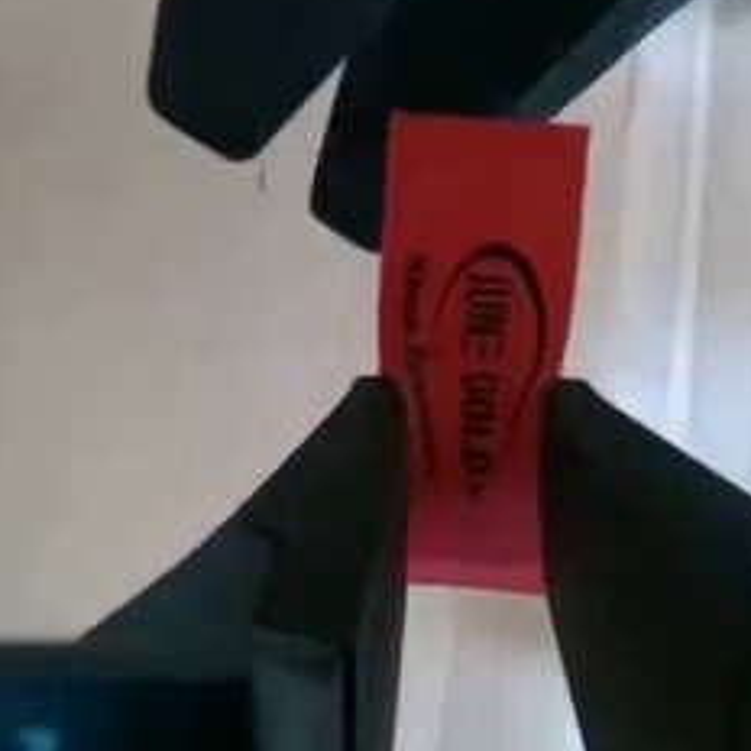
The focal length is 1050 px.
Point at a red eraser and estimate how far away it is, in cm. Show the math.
Pixel: (480, 325)
Endpoints: (454, 585), (491, 117)
Size in pixels = √((491 − 454)² + (585 − 117)²) = 469 px
Actual size ≈ 4.9 cm
Depth = focal length × actual size / size in pixels = 1050 × 4.9 / 469 = 11.0 cm
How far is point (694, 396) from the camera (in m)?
0.310
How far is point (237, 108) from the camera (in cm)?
9.4
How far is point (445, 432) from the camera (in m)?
0.110
